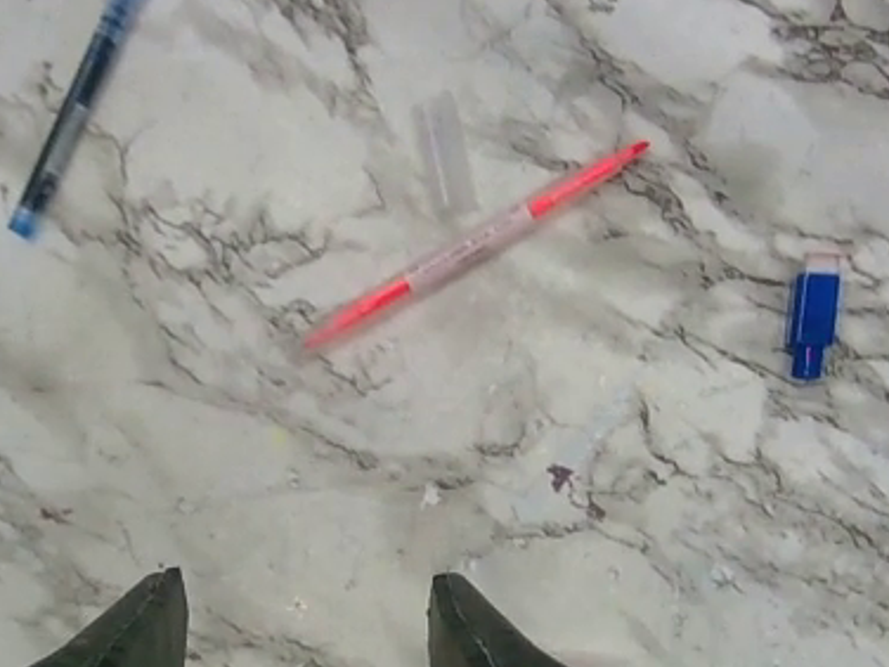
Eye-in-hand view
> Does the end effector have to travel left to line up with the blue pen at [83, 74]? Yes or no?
Yes
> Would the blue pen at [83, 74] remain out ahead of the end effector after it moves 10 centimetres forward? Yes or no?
Yes
